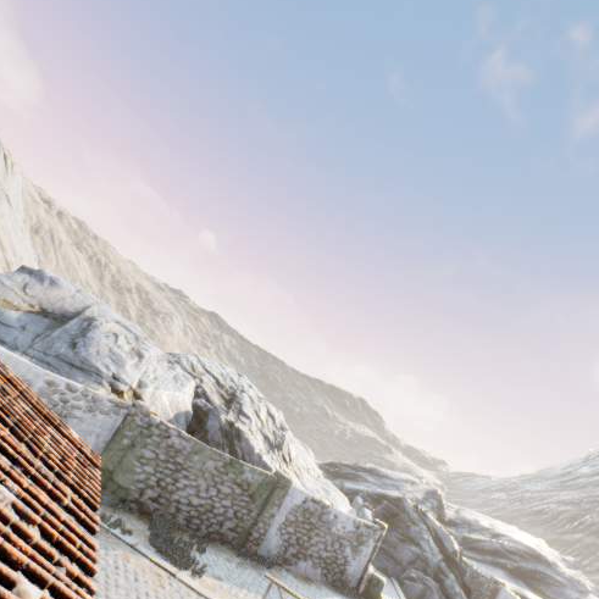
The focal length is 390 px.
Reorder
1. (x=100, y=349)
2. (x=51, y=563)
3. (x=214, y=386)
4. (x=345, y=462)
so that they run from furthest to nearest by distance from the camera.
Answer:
(x=345, y=462) → (x=214, y=386) → (x=100, y=349) → (x=51, y=563)

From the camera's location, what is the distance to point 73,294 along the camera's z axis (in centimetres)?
1834

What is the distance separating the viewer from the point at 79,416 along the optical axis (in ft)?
39.9

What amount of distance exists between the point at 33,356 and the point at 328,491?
1978 cm

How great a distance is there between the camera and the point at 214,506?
1398 cm

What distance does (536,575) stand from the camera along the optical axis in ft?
95.4

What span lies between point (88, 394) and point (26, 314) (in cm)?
511

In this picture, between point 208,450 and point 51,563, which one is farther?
point 208,450

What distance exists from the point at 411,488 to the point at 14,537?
36.2m

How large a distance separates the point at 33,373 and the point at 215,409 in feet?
27.6

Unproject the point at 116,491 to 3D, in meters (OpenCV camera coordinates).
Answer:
(-6.10, 6.46, 12.61)

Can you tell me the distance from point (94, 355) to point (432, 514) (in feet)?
98.6

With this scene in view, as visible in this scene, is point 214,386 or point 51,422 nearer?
point 51,422

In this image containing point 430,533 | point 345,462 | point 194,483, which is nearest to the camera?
point 194,483

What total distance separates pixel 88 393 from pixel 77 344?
116 inches

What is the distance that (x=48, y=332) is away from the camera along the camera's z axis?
1455cm

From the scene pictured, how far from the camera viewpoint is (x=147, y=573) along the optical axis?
31.3 feet

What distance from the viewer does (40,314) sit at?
625 inches

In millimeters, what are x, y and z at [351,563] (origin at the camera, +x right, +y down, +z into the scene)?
(2355, 11869, 16418)

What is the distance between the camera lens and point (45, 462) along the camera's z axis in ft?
13.6

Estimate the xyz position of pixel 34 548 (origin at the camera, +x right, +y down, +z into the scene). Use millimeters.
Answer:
(-2012, 1906, 2842)

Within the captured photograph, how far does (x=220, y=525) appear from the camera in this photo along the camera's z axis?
46.0ft
